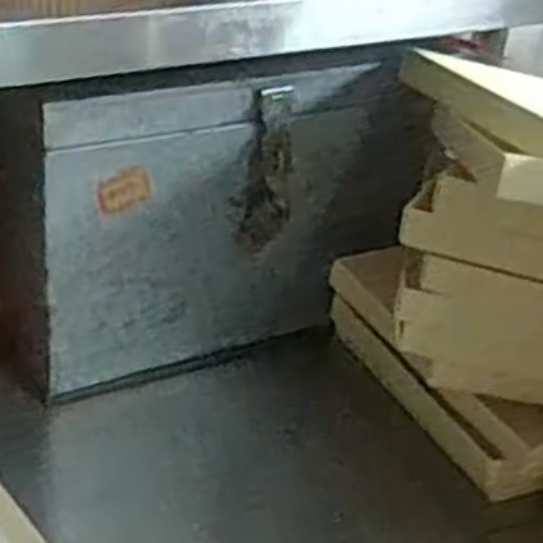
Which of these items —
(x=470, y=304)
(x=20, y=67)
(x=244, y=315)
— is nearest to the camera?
(x=470, y=304)

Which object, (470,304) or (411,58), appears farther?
(411,58)

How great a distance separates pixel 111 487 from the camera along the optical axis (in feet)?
2.65

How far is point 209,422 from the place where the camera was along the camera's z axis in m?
0.84

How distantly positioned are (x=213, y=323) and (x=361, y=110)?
20.5cm

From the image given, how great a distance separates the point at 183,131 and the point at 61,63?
0.11 metres

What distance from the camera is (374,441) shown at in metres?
0.83

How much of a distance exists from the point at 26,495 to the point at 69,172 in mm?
269

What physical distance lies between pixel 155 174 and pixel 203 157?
0.124 feet

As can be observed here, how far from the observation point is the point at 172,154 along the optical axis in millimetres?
719

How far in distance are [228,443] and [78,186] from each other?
267 mm

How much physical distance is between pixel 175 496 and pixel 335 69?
35.8cm

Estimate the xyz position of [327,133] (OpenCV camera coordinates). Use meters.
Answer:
(0.042, -0.106, 0.778)

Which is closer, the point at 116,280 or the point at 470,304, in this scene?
the point at 470,304

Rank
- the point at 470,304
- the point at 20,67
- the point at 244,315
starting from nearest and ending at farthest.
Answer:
1. the point at 470,304
2. the point at 20,67
3. the point at 244,315

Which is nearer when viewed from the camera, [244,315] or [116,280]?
[116,280]

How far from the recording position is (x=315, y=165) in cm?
78.9

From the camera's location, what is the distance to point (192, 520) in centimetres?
81.4

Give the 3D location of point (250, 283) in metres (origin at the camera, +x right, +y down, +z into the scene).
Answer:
(-0.018, 0.009, 0.814)

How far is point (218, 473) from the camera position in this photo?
0.83 metres

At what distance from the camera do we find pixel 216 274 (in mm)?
796

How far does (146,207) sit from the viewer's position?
732 millimetres

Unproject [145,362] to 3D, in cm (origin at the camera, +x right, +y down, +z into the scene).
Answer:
(-10.1, 7.3, 80.9)
